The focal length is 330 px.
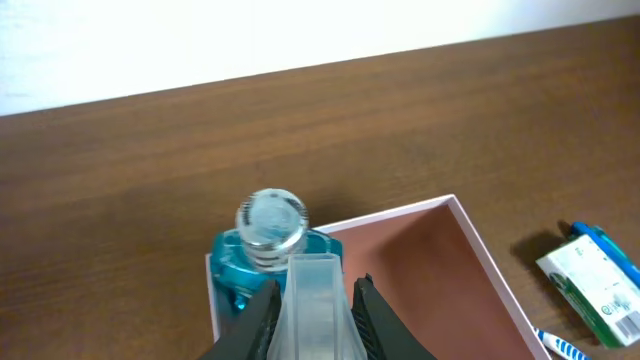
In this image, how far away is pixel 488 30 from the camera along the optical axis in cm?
52.9

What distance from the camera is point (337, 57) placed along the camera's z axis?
0.484m

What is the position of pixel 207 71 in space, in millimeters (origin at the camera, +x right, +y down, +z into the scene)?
(-153, -147, 436)

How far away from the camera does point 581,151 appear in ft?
1.368

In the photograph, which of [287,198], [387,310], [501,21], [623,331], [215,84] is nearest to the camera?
[387,310]

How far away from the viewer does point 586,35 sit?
0.568 m

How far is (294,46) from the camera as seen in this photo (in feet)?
1.459

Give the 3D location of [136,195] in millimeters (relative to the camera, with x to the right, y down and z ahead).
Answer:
(-199, 16, 349)

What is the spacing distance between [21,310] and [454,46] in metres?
0.637

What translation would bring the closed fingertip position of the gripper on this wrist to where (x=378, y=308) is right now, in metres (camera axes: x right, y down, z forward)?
(0.014, -0.005, -0.022)

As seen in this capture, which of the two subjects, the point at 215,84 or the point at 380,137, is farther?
the point at 215,84

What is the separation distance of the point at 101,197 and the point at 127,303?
0.409ft

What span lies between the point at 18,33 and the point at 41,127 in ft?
0.358

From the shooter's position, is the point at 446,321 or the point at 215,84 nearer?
the point at 446,321

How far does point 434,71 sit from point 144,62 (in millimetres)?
402

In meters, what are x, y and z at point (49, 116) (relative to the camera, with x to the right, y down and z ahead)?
(-0.341, -0.081, 0.403)

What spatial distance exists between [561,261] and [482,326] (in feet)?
0.383

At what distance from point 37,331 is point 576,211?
0.548m

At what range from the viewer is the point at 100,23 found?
0.348 meters

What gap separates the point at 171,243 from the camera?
12.65 inches

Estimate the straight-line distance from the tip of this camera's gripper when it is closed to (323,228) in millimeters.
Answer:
147

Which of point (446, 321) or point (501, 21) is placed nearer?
point (446, 321)

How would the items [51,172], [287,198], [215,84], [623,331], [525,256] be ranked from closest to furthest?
[287,198] → [623,331] → [525,256] → [51,172] → [215,84]

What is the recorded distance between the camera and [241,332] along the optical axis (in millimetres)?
64

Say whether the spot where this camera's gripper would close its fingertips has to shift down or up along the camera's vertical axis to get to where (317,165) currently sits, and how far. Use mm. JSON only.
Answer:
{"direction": "up", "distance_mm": 52}

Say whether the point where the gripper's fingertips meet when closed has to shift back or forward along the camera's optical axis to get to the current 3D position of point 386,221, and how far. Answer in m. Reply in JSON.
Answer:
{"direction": "forward", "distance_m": 0.164}

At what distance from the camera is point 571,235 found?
0.347 meters
